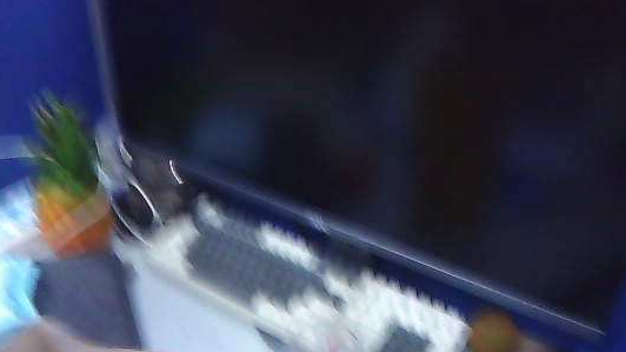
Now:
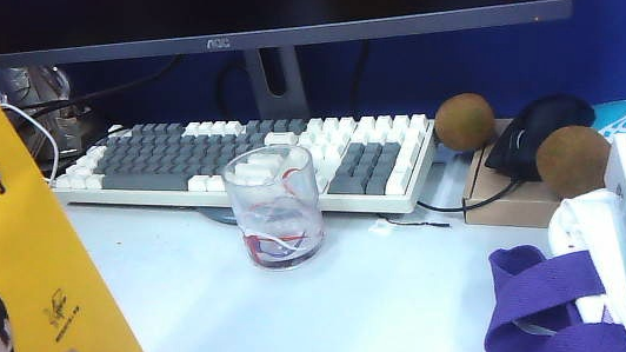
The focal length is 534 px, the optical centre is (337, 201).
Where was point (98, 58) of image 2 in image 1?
[221, 191]
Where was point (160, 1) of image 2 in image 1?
[286, 182]
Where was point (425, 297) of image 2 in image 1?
out of view
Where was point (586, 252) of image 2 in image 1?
out of view
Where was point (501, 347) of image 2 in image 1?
out of view
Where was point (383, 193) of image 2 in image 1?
out of view
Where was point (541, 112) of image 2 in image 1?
out of view
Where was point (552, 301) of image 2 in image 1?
out of view
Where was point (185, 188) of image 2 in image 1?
[254, 311]
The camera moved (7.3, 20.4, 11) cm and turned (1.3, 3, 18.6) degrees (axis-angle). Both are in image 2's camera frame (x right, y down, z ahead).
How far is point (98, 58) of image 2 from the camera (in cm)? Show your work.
In image 1: (221, 191)
Lens distortion: small
With the camera's turn undone = (221, 191) rotated by (-1.3, -3, -18.6) degrees = (197, 245)
Shift in y = 245 - 58 = 187 px
Pixels from centre = 245 - 201 = 44 px
Depth = (focal length * move down - pixels from centre * move ahead) / shift = (534 * 20.4 - 44 * 11) / 187 = (10893.6 - 484) / 187 = 10409.6 / 187 = 55.7 cm
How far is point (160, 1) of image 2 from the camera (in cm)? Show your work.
In image 1: (286, 182)
Lens distortion: small
With the camera's turn undone = (286, 182) rotated by (-1.3, -3, -18.6) degrees = (257, 216)
Shift in y = 216 - 1 = 215 px
Pixels from centre = 216 - 201 = 15 px
Depth = (focal length * move down - pixels from centre * move ahead) / shift = (534 * 20.4 - 15 * 11) / 215 = (10893.6 - 165) / 215 = 10728.6 / 215 = 49.9 cm
